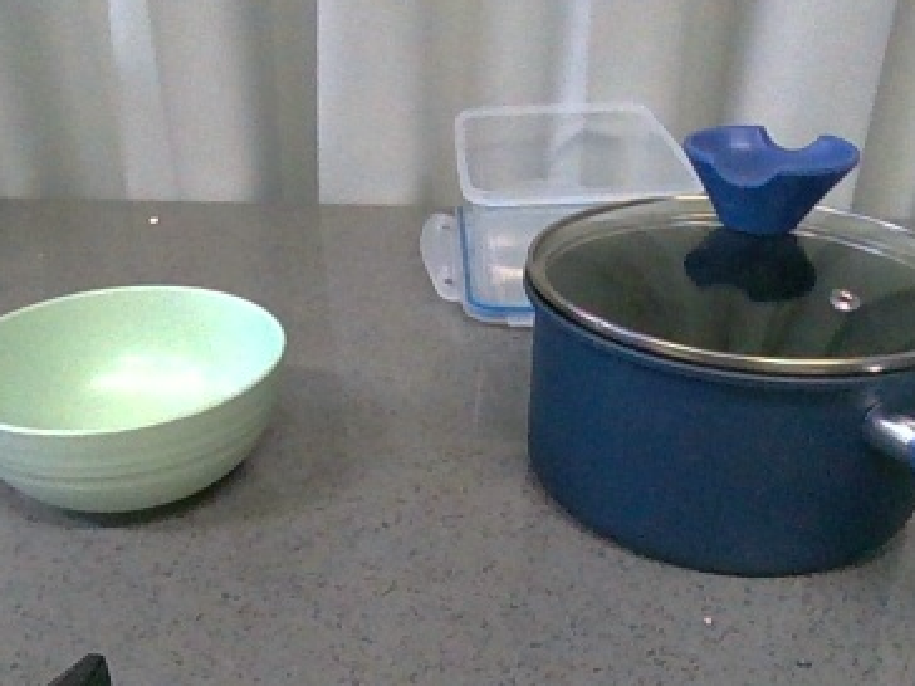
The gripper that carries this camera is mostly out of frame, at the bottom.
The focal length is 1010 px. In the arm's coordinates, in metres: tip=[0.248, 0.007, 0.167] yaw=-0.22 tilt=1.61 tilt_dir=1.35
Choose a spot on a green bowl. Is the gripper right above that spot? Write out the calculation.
Green bowl: at (111, 398)
Where the gripper would land: below the picture
Error right in the picture ~ -0.154 m
Error up in the picture ~ 0.333 m
Picture right, in the arm's axes = (cos(yaw), sin(yaw)) = (cos(-0.22), sin(-0.22)) = (0.976, -0.218)
Picture up, in the arm's axes = (-sin(yaw), cos(yaw)) = (0.218, 0.976)
Move = error right * picture right + error up * picture up = -0.154 * (0.976, -0.218) + 0.333 * (0.218, 0.976) = (-0.078, 0.359) m
Target = tip + move = (0.248, 0.007) + (-0.078, 0.359) = (0.170, 0.366) m
Distance to move = sqrt((-0.078)**2 + 0.359**2) = 0.367 m
Lined up (within 0.02 m)? 0.367 >= 0.02, so no
